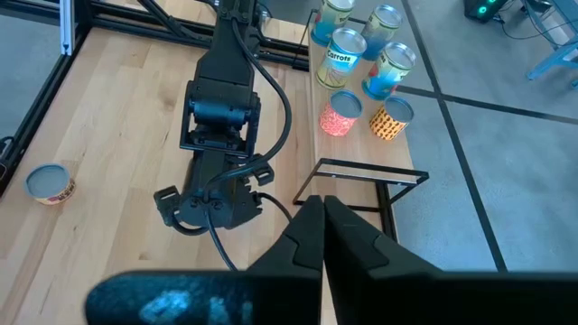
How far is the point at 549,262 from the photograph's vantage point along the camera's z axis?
1.785 meters

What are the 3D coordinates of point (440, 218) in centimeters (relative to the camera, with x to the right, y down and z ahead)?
(91.6, 34.6, 173.9)

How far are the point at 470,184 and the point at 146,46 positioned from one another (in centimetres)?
203.2

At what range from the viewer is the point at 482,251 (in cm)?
170.1

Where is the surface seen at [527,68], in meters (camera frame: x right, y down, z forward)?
(2.426, -0.930, 2.908)

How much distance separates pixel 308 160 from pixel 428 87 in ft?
6.795

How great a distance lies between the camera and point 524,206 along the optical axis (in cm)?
196.3

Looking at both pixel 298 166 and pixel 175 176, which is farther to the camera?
pixel 298 166

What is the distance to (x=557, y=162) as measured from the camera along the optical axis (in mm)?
2283

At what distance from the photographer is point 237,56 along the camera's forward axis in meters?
0.324

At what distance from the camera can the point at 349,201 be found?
0.656 metres

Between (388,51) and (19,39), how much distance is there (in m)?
1.982

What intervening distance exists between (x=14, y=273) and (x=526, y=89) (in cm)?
358.8

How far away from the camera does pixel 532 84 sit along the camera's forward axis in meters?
2.778

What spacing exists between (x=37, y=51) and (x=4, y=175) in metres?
1.474

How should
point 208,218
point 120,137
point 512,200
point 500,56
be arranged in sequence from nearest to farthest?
1. point 208,218
2. point 120,137
3. point 512,200
4. point 500,56

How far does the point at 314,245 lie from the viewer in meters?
0.067

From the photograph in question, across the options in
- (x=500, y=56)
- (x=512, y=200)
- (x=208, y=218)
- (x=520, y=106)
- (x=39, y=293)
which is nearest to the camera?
(x=208, y=218)

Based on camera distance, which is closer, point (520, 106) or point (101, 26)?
point (101, 26)

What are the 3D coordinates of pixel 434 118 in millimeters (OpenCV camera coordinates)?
(1102, -312, 2171)

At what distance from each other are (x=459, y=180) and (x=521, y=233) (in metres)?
0.495

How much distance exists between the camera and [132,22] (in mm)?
746

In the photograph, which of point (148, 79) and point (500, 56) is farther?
point (500, 56)
